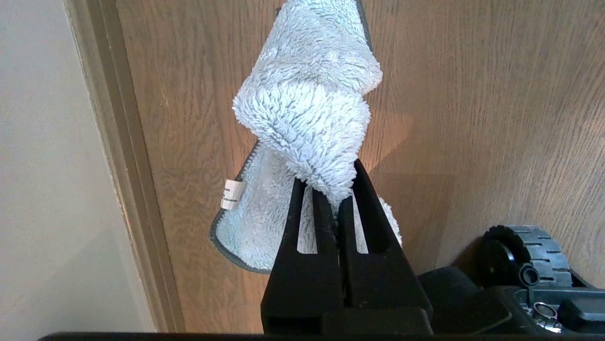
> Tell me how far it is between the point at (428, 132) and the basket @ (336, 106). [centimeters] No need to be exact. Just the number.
not in this picture
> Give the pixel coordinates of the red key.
can't see any red key
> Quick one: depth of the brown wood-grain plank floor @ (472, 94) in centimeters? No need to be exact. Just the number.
44
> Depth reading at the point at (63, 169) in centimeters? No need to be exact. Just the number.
34
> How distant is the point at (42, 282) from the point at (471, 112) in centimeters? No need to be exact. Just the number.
58
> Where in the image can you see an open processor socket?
not in frame
